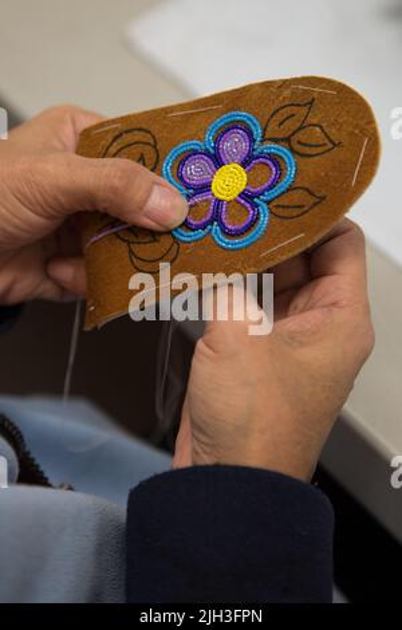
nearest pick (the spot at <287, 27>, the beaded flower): the beaded flower
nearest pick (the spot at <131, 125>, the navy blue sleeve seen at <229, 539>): the navy blue sleeve seen at <229, 539>
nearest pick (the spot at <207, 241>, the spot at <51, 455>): the spot at <207, 241>
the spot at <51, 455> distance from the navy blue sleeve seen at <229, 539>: 23.7 cm
